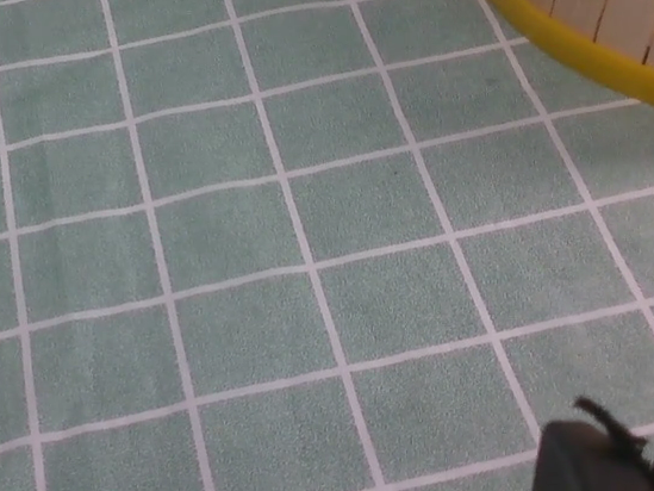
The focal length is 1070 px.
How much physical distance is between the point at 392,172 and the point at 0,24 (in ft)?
0.570

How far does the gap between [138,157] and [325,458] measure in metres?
0.133

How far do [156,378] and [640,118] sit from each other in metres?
0.192

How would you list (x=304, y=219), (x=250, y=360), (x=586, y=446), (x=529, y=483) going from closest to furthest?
1. (x=586, y=446)
2. (x=529, y=483)
3. (x=250, y=360)
4. (x=304, y=219)

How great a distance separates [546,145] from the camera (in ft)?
1.258

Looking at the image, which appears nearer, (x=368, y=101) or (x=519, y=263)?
(x=519, y=263)

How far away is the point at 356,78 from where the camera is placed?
404mm

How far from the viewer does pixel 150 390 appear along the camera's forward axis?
0.330 metres

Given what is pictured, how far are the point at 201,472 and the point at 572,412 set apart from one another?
0.358ft

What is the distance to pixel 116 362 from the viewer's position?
13.20 inches

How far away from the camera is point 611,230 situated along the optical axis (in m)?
0.362

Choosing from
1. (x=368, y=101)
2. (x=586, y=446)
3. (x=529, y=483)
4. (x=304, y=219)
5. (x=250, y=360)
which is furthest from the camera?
(x=368, y=101)

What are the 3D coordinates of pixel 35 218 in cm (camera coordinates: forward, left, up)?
(36.8, 10.2, 0.9)

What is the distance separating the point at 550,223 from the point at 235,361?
0.115 meters

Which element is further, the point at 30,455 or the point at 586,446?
the point at 30,455

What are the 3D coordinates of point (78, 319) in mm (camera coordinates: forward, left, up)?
(344, 81, -24)

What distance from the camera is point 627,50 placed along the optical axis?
0.382m

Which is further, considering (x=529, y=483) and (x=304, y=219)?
(x=304, y=219)

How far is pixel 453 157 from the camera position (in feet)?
1.249

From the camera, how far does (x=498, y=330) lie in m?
0.341

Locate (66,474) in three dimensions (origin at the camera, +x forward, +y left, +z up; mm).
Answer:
(313, 77, -68)

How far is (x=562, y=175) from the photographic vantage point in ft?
1.232
